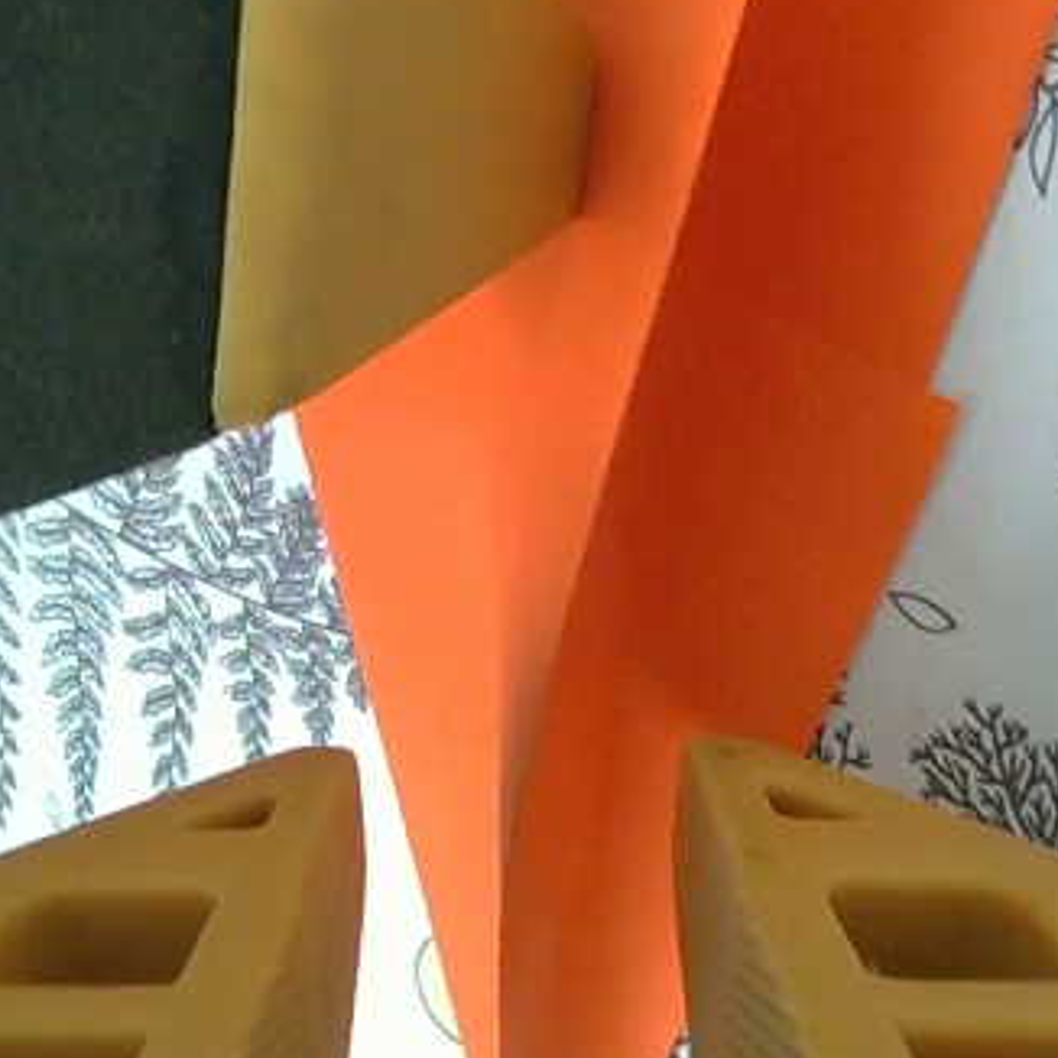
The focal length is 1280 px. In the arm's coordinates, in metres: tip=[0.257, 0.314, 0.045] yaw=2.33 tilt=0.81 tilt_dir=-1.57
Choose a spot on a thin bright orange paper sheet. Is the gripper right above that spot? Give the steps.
Thin bright orange paper sheet: pixel (657, 530)
Where the gripper would land: (699, 735)
Error right in the image ≈ -0.003 m
Error up in the image ≈ 0.018 m
Image right, in the arm's axes = (cos(yaw), sin(yaw)) = (cos(2.33), sin(2.33)) = (-0.688, 0.725)
Image up, in the arm's axes = (-sin(yaw), cos(yaw)) = (-0.725, -0.688)
Move = error right × image right + error up × image up = -0.003 × (-0.688, 0.725) + 0.018 × (-0.725, -0.688) = (-0.011, -0.015) m
New position = tip + move = (0.257, 0.314) + (-0.011, -0.015) = (0.246, 0.299) m
Distance to move = √((-0.011)² + (-0.015)²) = 0.019 m
Lined up (within 0.02 m)? 0.019 < 0.02, so yes
